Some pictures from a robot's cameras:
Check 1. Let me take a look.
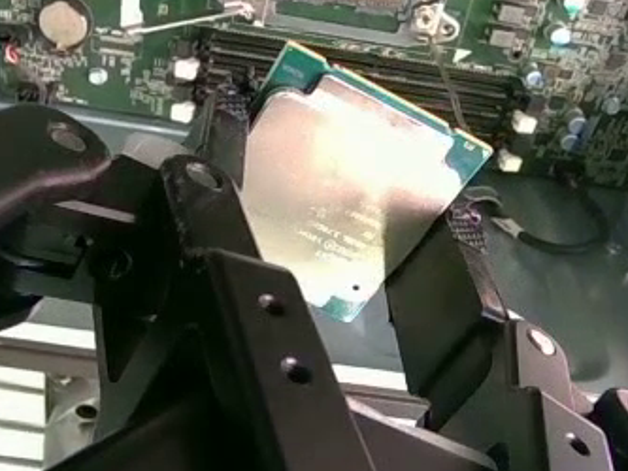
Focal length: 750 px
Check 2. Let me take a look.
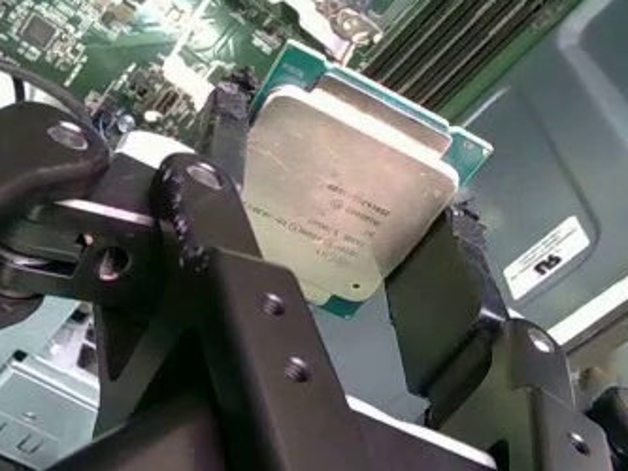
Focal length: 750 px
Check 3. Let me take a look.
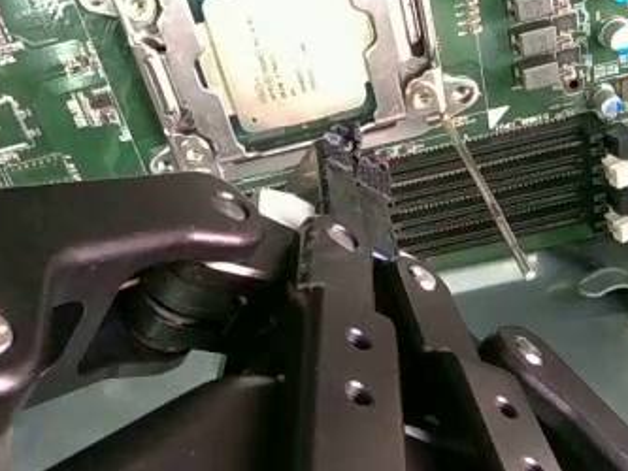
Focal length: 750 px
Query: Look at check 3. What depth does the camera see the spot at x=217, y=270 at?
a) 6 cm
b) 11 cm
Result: b
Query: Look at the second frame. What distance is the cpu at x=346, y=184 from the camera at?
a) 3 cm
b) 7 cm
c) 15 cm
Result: c
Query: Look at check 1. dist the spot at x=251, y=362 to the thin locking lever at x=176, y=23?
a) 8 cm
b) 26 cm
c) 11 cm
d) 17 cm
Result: b
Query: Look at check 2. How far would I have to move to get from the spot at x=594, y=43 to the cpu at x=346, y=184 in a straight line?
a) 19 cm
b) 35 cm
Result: a
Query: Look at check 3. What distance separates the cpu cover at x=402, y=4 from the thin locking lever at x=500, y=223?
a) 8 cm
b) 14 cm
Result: a
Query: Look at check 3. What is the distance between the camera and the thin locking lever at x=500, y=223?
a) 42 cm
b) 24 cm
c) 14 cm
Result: b
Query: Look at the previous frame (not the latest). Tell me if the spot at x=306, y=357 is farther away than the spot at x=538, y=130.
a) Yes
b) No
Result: b
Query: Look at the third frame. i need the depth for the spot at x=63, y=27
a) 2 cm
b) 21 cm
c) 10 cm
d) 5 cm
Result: b
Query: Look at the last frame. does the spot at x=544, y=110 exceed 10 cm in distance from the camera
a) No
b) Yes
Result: b
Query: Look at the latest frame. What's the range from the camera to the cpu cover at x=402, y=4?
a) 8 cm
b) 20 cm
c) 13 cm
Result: b
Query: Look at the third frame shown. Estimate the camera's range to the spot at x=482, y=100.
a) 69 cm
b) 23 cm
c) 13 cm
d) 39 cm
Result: b
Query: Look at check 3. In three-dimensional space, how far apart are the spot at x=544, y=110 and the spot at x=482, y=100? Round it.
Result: 2 cm
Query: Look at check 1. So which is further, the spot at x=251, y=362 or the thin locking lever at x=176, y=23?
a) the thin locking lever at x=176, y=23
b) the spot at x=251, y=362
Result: a
